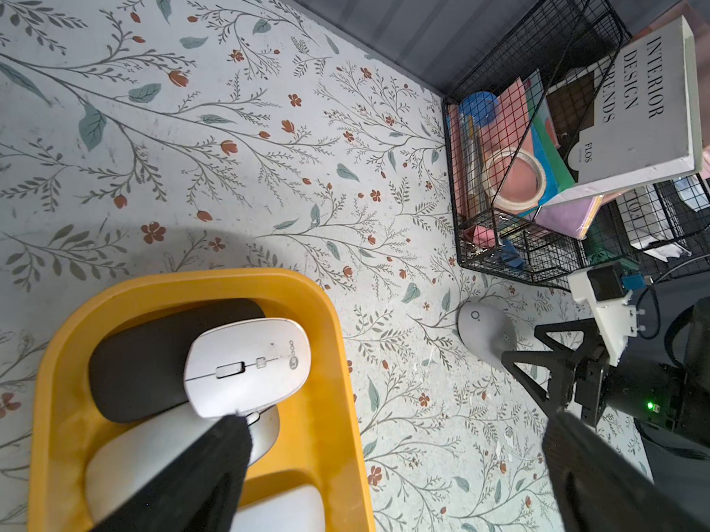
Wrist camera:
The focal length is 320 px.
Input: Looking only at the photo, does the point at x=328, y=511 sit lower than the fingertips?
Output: Yes
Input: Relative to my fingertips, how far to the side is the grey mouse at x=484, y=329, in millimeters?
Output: 118 millimeters right
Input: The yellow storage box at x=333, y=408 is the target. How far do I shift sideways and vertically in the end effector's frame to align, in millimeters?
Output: 47 millimeters left, 127 millimeters down
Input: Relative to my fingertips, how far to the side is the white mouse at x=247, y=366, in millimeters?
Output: 97 millimeters left
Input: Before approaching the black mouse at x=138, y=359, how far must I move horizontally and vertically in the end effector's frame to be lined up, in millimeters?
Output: 168 millimeters left, 66 millimeters down
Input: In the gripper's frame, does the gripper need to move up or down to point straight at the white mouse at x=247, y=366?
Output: Down
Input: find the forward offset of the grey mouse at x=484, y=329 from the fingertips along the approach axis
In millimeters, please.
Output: Roughly 257 millimeters
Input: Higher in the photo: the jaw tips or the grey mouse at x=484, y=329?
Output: The grey mouse at x=484, y=329
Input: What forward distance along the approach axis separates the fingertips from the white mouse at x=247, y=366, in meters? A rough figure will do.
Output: Roughly 0.09 meters
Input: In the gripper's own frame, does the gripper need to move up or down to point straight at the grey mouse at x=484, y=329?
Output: Down
